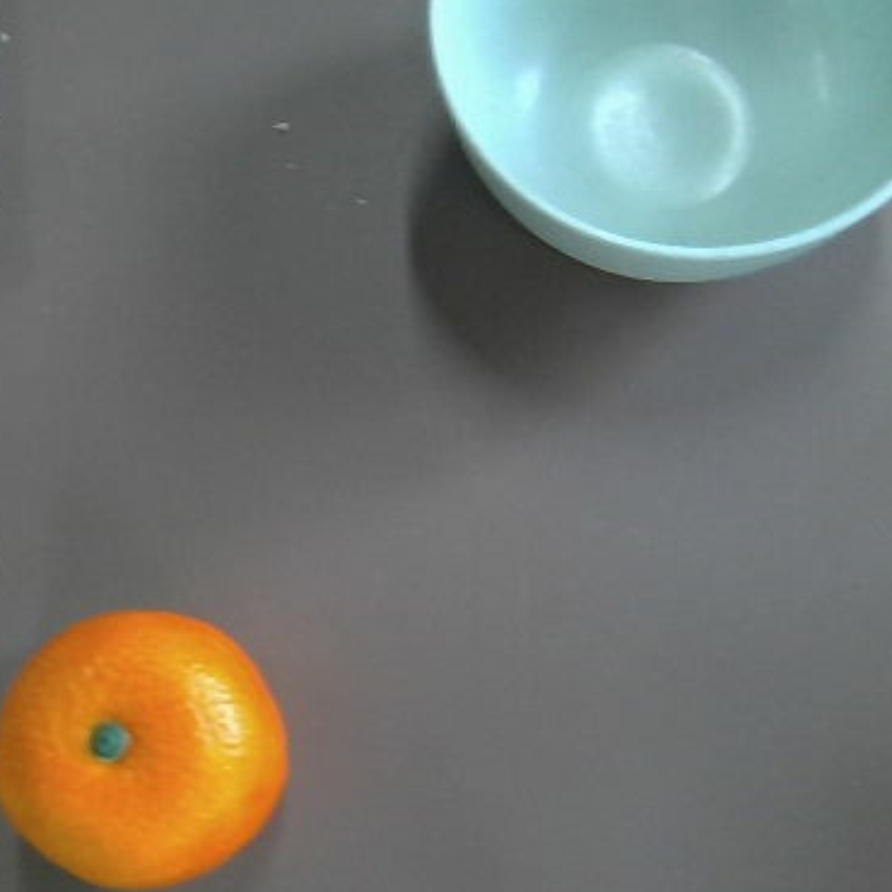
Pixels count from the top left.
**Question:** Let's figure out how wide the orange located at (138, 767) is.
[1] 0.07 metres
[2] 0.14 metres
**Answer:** 1

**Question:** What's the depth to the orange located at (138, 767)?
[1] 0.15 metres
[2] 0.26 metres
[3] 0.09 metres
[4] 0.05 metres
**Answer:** 2

